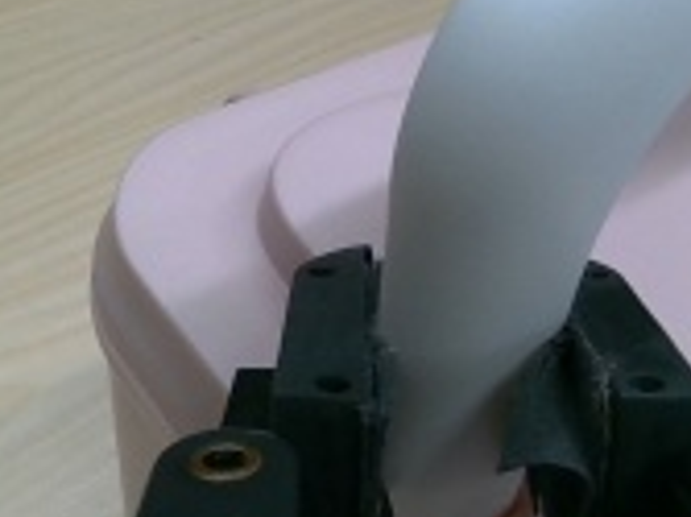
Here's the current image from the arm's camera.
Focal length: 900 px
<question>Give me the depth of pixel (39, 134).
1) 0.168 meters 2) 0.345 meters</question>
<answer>2</answer>
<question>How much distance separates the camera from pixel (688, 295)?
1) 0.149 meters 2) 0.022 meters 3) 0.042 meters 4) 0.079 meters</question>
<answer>1</answer>
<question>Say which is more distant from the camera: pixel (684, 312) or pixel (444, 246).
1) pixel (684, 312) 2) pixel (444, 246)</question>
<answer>1</answer>
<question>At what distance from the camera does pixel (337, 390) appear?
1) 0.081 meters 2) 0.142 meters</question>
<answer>1</answer>
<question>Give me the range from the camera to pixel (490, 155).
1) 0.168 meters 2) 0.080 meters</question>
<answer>2</answer>
